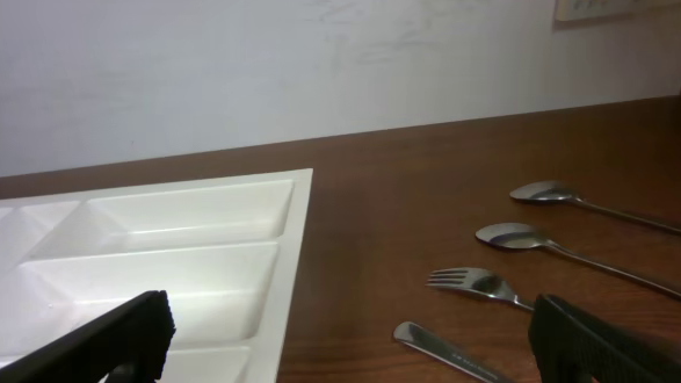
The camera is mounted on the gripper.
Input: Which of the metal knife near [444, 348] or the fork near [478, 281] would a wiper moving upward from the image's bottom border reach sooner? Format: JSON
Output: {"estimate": "the metal knife"}
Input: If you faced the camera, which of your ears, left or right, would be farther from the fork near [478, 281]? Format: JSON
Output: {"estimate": "right"}
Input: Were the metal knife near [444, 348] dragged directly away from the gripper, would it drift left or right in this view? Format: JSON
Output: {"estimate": "right"}
